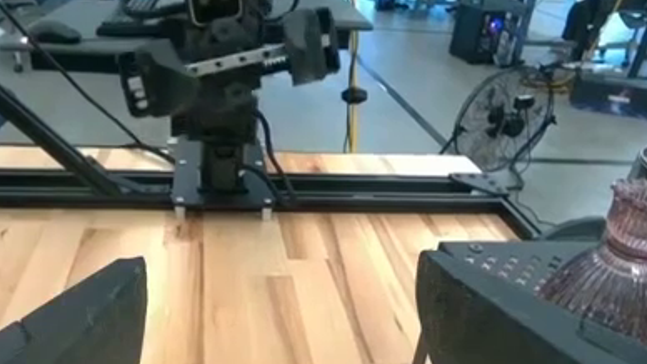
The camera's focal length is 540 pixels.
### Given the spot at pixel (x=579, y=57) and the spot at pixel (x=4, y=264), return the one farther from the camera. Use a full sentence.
Looking at the spot at pixel (x=579, y=57) and the spot at pixel (x=4, y=264), the one further back is the spot at pixel (x=579, y=57).

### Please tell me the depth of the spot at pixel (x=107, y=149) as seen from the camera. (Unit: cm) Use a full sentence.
Along the camera's viewing axis, the spot at pixel (x=107, y=149) is 77.4 cm out.

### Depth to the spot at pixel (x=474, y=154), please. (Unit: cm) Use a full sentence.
The estimated depth of the spot at pixel (x=474, y=154) from the camera is 290.5 cm.

